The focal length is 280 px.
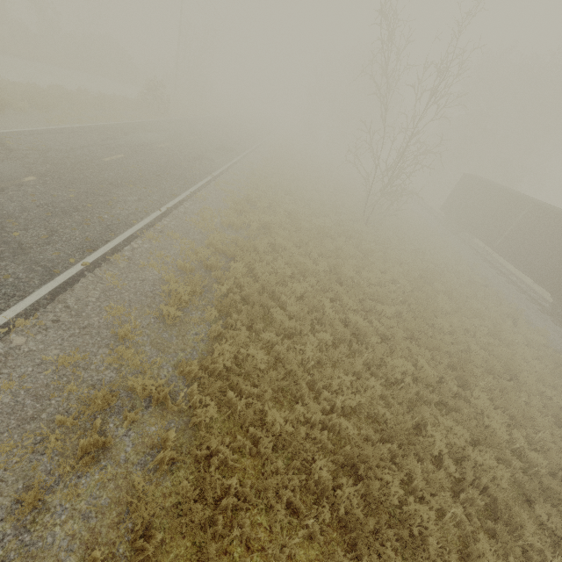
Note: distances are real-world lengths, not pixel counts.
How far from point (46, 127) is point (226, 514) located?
56.3 ft

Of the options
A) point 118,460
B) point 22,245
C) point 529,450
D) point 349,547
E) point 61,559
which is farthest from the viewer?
point 529,450

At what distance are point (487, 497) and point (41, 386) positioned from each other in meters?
8.89

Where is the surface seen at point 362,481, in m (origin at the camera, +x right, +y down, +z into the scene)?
(1.42, 3.51, 4.92)

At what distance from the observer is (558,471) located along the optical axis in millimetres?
7125

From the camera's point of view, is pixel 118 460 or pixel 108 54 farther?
pixel 108 54

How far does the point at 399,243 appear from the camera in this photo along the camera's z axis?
1852 centimetres

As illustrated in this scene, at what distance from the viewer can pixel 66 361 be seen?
200 inches

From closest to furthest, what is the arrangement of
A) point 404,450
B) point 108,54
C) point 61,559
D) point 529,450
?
point 61,559, point 404,450, point 529,450, point 108,54

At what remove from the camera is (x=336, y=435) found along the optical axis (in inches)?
237

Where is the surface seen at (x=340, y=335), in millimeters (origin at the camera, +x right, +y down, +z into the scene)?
(1818, 1683, 8617)

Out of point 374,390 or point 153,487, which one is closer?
point 153,487

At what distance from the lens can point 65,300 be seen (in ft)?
19.9

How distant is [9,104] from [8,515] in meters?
18.6

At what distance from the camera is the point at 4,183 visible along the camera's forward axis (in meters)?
8.23

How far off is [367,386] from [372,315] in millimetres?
3301

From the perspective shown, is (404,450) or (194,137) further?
(194,137)

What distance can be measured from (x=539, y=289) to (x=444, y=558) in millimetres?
23744

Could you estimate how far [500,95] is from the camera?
103 ft

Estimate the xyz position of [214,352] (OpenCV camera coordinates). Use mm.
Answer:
(-1434, 1548, 6078)

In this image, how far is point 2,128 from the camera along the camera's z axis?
11.7 m

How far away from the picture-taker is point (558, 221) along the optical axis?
1627cm
